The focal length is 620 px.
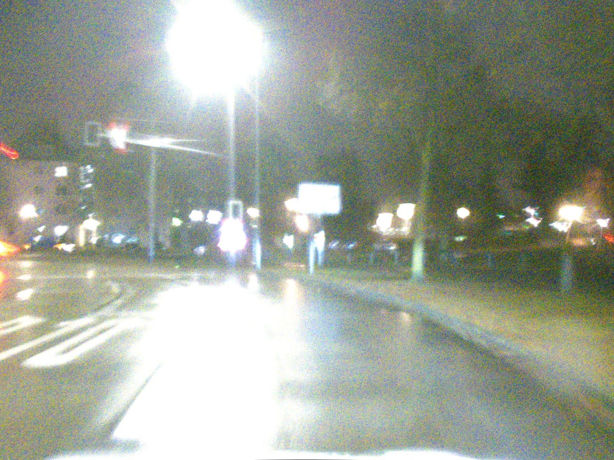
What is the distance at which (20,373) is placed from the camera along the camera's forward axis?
23.0 feet

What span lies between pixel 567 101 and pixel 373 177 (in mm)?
12810

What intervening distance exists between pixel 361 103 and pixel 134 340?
12586 mm

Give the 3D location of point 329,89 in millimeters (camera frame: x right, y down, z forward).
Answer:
(683, -4091, 18922)

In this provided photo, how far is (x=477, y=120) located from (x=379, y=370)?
14.5 m

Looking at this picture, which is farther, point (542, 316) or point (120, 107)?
point (120, 107)

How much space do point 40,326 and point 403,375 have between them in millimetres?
6539

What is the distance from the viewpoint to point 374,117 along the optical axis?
64.4 feet

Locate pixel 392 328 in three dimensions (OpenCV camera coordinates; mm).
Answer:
(1443, 1596, 10520)

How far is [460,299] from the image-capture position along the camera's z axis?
49.2 feet

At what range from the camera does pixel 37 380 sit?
6.56 metres

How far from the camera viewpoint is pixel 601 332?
918 cm

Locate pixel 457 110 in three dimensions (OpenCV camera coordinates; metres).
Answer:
(4.90, -3.72, 20.20)

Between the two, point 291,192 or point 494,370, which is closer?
point 494,370

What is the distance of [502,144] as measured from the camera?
61.0 ft

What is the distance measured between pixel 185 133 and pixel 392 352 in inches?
1587

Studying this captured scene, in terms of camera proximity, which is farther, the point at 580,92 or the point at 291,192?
the point at 291,192

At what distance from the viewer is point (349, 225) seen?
24.8m

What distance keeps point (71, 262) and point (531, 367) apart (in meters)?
38.2

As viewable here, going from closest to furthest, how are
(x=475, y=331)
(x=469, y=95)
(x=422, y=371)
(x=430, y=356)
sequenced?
1. (x=422, y=371)
2. (x=430, y=356)
3. (x=475, y=331)
4. (x=469, y=95)

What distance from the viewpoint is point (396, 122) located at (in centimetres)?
1827

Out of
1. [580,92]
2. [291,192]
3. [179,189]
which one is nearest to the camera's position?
[580,92]

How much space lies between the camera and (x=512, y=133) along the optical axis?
18.1 meters
